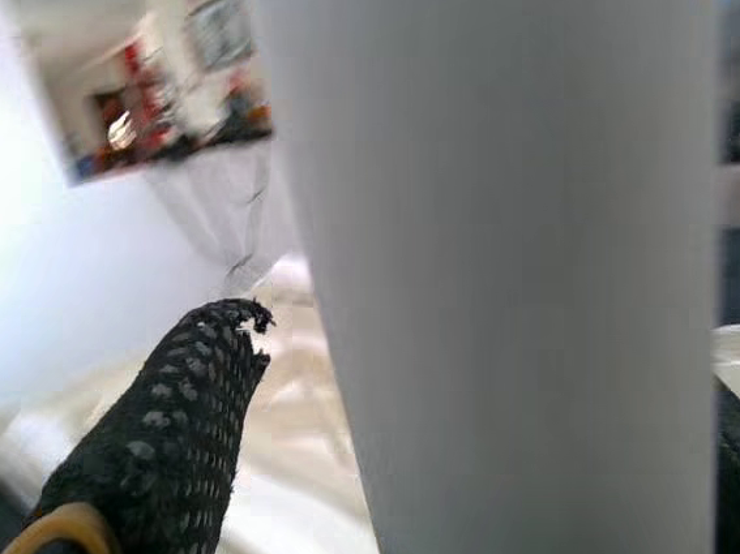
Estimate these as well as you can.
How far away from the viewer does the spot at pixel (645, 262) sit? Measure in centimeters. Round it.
3 cm or so.
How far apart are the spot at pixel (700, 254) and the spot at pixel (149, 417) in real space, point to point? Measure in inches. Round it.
They're about 2 in apart.
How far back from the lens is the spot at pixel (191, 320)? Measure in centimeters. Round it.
8 cm, roughly.
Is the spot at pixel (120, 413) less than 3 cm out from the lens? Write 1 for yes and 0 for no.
0
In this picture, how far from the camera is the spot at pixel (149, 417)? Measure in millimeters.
Approximately 62 mm.
